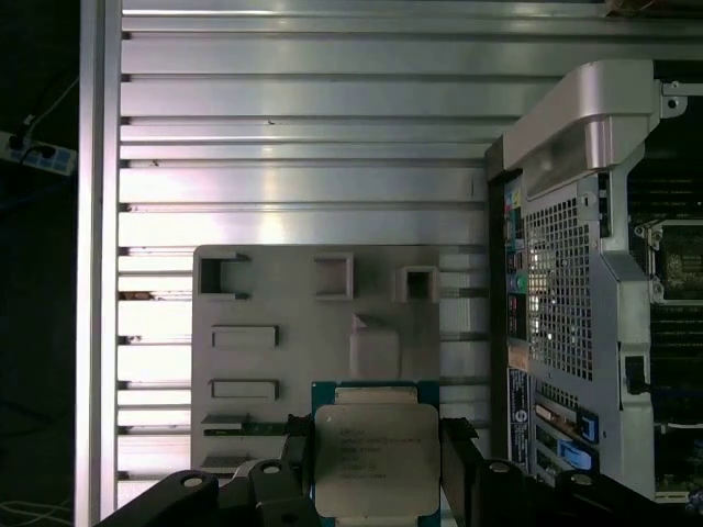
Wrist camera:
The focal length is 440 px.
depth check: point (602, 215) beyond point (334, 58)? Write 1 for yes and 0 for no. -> 0
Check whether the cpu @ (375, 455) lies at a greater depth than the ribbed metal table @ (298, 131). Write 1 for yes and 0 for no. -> 0
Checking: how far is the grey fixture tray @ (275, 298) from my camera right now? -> 382 mm.
